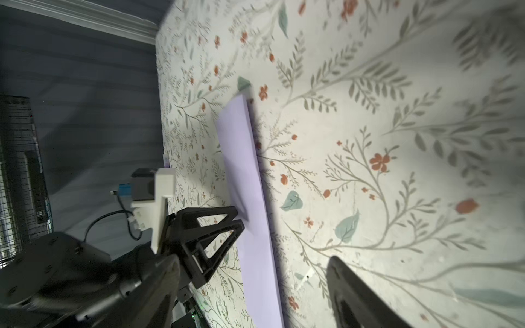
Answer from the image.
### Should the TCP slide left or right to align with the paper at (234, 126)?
left

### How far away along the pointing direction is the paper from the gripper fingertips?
20.5 cm

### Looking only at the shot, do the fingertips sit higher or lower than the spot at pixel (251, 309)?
higher

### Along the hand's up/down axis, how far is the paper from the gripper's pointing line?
up 0.7 cm

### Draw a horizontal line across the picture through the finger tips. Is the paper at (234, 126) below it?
no

